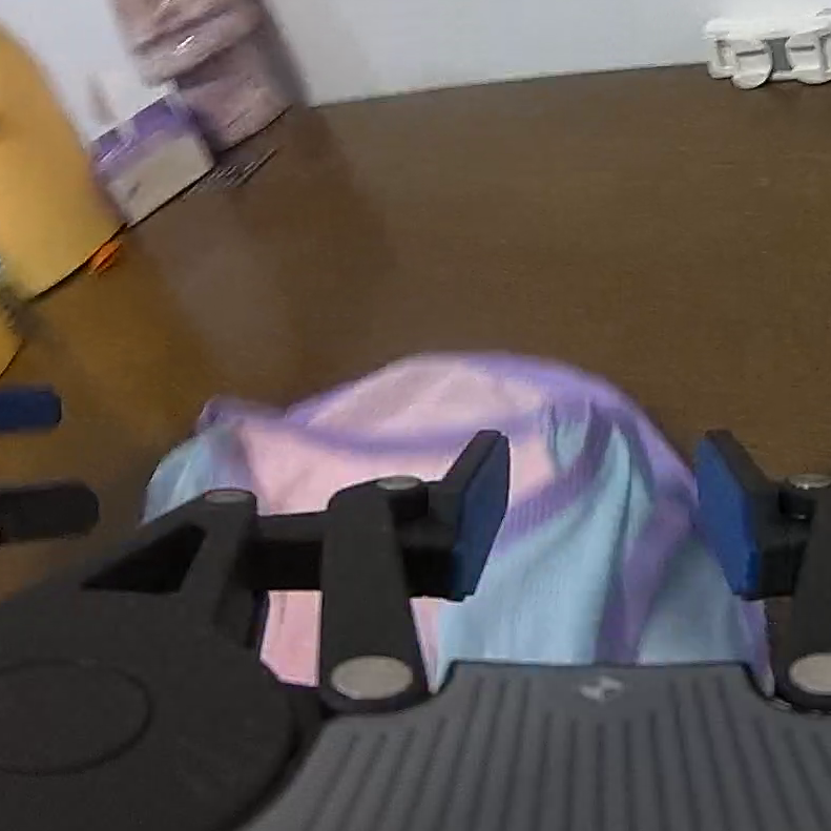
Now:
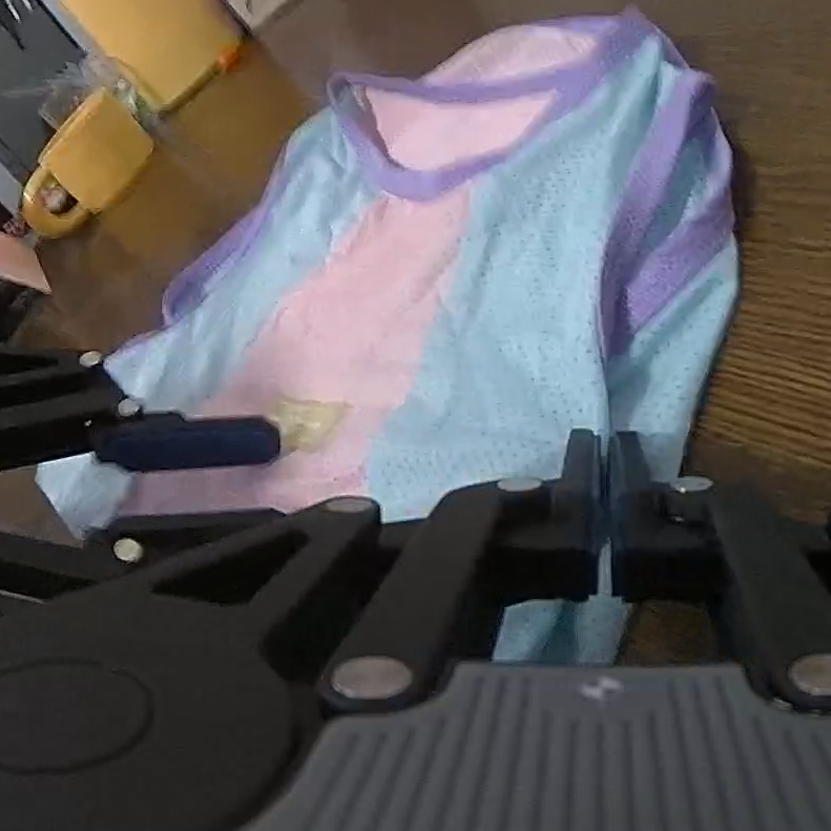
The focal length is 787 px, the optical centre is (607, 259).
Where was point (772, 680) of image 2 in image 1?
on the gripper
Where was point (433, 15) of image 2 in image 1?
[342, 300]
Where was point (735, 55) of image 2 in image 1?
hidden
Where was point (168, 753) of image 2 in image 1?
on the gripper
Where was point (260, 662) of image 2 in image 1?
on the gripper
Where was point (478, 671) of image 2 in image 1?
on the gripper
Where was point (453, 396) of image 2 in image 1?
out of view
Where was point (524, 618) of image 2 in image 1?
out of view
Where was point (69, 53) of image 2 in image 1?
out of view
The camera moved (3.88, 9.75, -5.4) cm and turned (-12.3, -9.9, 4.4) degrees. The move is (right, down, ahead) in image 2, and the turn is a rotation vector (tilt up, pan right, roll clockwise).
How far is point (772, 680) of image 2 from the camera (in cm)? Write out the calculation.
Match in image 1: it moves with the camera, so can't triangulate
Depth ≈ 5.8 cm
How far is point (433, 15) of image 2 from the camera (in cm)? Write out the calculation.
Match in image 1: (342, 300)
Lens distortion: too large to triangulate
Depth ≈ 47.9 cm
